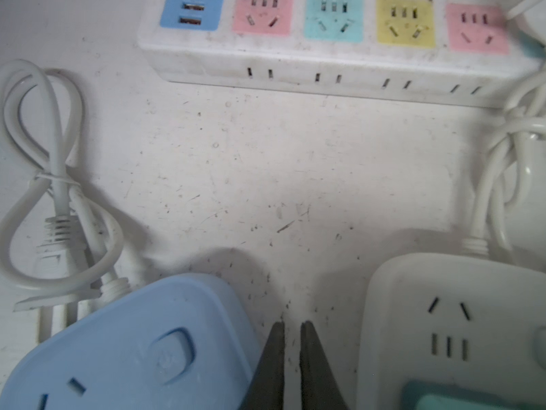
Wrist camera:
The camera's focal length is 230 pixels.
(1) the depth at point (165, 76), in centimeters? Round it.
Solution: Looks like 16 centimeters.
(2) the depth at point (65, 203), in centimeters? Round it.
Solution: Looks like 14 centimeters.
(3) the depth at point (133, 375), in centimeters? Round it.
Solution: Looks like 10 centimeters.
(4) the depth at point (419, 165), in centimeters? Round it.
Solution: Looks like 14 centimeters.
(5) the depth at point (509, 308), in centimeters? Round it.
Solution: Looks like 9 centimeters.
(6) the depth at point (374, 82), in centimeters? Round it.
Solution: Looks like 14 centimeters.
